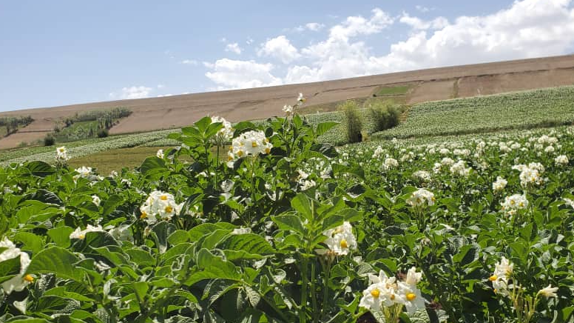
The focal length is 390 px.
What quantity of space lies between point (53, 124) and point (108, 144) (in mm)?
37350

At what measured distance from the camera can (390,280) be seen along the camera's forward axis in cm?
143

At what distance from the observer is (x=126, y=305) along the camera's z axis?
1.53 m

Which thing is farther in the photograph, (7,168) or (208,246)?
(7,168)

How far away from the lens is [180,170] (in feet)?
9.29

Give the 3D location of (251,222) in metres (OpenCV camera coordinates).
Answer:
(-0.23, 0.41, 2.64)

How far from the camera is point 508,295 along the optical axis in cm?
203

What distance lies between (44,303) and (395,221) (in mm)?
2431

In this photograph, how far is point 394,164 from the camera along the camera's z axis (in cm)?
801

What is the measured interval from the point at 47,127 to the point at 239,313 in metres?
90.1

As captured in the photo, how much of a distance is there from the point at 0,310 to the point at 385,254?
1.54m

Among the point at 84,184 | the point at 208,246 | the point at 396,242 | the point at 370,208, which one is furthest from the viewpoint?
the point at 370,208

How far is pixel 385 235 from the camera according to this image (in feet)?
8.03

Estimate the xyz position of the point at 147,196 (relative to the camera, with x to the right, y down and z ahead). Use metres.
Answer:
(-1.21, 0.31, 3.45)

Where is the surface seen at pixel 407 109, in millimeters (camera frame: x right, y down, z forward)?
(17772, -7663, 56662)

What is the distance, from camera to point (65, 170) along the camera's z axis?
157 inches

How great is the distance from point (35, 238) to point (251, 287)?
2.78 ft

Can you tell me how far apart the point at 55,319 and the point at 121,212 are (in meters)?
1.86

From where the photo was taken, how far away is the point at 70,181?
3.03m

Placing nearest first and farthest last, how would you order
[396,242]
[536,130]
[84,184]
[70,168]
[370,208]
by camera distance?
1. [396,242]
2. [84,184]
3. [370,208]
4. [70,168]
5. [536,130]

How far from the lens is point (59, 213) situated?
7.67 feet

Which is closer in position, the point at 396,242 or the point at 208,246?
the point at 208,246

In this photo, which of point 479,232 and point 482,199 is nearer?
point 479,232
